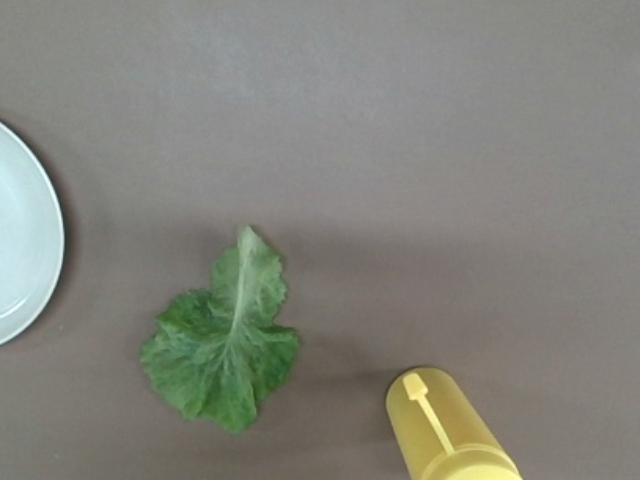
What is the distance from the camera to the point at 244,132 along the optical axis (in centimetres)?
47.0

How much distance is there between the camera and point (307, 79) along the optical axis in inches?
18.38

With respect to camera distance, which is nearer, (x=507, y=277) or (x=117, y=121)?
(x=117, y=121)

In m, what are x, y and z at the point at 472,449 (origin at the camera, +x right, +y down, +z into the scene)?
(0.092, 0.126, 0.362)

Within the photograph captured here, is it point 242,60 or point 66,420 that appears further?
point 66,420

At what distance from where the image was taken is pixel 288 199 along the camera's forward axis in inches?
18.90

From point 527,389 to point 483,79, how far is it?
0.836 ft

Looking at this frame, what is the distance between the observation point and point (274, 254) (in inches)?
18.70

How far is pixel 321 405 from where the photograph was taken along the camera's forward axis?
50.7cm

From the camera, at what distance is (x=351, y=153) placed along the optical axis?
1.564 feet

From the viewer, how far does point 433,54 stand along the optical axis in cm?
46.9

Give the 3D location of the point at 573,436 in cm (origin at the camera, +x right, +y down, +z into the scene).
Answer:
(21.8, 17.0, 52.3)

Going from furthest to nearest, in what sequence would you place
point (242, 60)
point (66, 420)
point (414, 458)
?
point (66, 420) → point (242, 60) → point (414, 458)

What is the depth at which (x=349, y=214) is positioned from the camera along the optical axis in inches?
19.05

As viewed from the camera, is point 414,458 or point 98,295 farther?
point 98,295

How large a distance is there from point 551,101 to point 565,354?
0.205 meters

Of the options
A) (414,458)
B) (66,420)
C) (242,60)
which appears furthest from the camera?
(66,420)

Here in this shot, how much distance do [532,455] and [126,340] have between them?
361mm

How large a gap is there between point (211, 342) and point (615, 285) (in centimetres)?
33.0

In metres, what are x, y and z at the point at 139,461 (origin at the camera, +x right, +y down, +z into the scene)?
(-0.157, 0.193, 0.507)

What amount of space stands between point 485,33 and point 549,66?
0.181 ft

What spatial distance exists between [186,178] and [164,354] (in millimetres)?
141

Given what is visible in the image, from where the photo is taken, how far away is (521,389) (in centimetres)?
51.4
